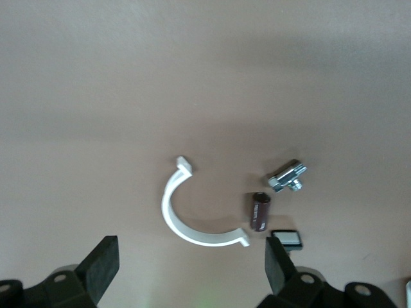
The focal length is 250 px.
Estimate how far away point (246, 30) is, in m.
0.304
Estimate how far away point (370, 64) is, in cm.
32.1
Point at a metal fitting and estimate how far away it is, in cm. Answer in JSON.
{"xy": [287, 177], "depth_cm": 38.0}
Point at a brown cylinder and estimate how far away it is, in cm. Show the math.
Pixel: (259, 211)
Edges: (259, 231), (261, 192)
Size in pixels = sqrt((261 - 259)^2 + (231 - 192)^2) = 39 px
Physical size: about 6.7 cm
Depth = focal length * physical size / size in pixels = 250 * 6.7 / 39 = 42.9 cm
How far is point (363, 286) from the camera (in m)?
0.096
